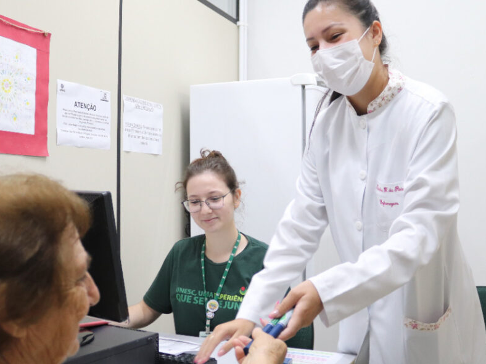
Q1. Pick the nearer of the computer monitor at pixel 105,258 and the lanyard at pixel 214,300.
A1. The computer monitor

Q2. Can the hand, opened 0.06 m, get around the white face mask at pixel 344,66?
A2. No

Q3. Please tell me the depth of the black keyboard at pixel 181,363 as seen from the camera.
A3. Approx. 1.73 m

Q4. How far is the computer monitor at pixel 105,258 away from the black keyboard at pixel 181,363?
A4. Approx. 0.34 m

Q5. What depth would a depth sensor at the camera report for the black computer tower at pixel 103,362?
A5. Approx. 1.61 m

